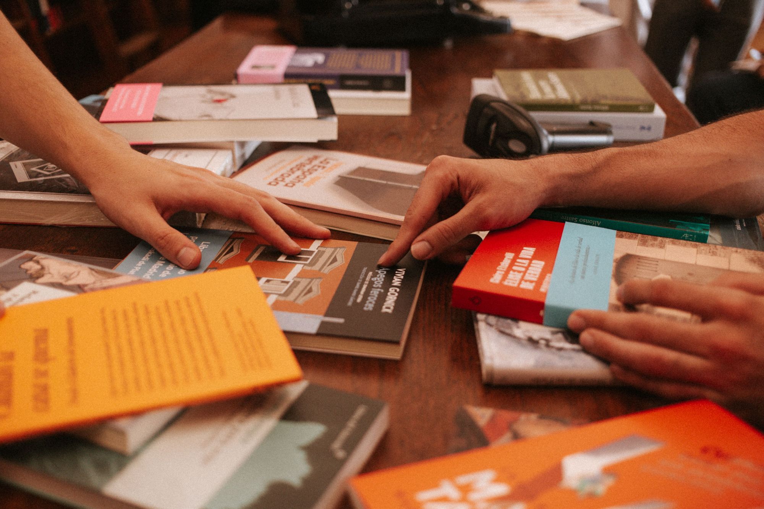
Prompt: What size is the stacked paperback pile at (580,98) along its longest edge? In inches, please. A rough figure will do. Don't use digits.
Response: Eight inches

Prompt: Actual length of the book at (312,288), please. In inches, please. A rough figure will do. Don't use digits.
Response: Eight inches

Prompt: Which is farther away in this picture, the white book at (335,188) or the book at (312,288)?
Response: The white book

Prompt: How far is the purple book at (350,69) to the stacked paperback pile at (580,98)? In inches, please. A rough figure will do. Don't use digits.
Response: Eleven inches

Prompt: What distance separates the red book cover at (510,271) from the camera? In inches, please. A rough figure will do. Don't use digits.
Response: Nineteen inches

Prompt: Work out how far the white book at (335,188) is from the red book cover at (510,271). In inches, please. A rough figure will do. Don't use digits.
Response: Seven inches

